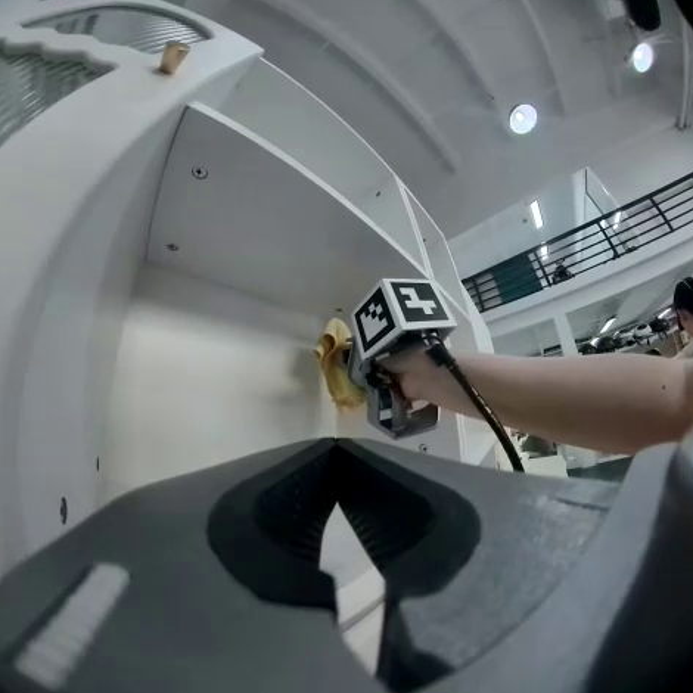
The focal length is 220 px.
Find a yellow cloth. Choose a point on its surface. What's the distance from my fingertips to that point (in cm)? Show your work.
Where the fingertips would meet: at (347, 430), depth ~ 11.0 cm
Yellow cloth: at (347, 395), depth ~ 34.4 cm
Forward = object depth - fingertip depth = 34.4 - 11.0 = 23.4 cm
Right of the fingertips ~ 1.5 cm
Down from the fingertips ~ 5.3 cm
Total distance = sqrt(forward**2 + right**2 + down**2) = sqrt(23.4**2 + 1.5**2 + 5.3**2) = 24.0 cm
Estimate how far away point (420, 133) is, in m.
2.299
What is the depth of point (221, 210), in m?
0.211
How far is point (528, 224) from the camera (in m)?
3.008
